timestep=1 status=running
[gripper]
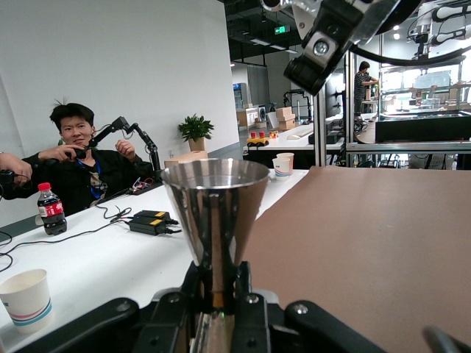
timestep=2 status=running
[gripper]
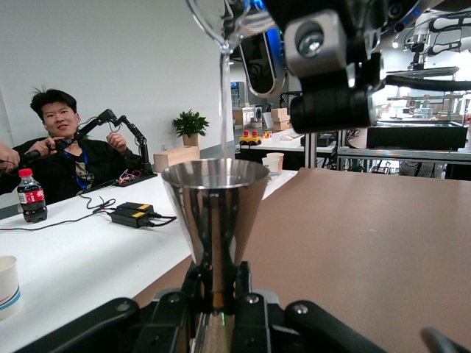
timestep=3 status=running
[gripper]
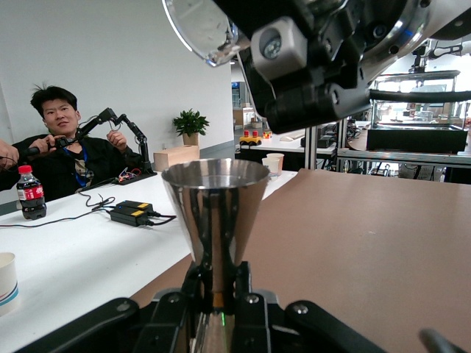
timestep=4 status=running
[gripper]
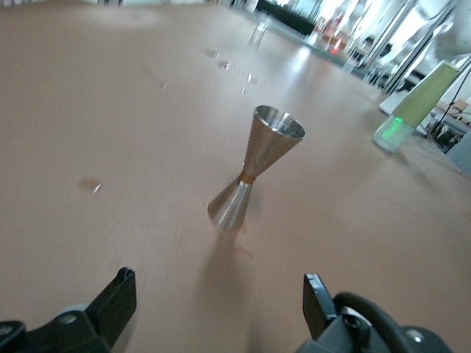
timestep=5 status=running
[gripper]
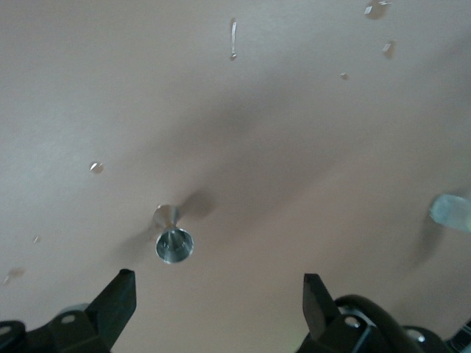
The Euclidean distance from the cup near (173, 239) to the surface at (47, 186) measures 21 cm.
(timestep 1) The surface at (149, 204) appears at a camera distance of 105 cm.
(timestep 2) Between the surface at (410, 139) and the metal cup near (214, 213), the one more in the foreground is the metal cup near (214, 213).
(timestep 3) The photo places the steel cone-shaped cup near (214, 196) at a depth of 10 cm.
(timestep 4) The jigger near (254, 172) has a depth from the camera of 26 cm.
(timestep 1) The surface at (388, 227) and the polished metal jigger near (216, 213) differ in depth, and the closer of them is the polished metal jigger near (216, 213).
